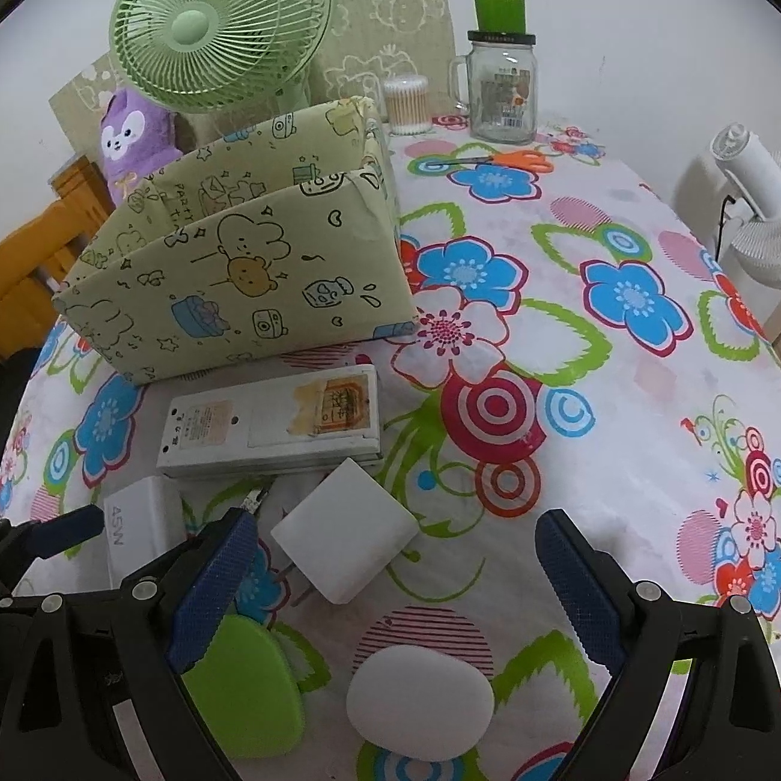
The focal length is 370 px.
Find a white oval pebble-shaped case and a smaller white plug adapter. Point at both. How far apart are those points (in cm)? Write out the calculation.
White oval pebble-shaped case: at (420, 700), depth ≈ 10.4 cm
Smaller white plug adapter: at (348, 543), depth ≈ 13.0 cm
Gap across the image ≈ 6.2 cm
Depth gap = 13.0 - 10.4 = 2.6 cm
Straight-line distance = √(gap across the image² + depth gap²) = √(6.2² + 2.6²) = 6.7 cm
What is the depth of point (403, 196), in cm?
27.9
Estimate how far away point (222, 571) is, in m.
0.085
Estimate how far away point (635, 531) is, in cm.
13.4
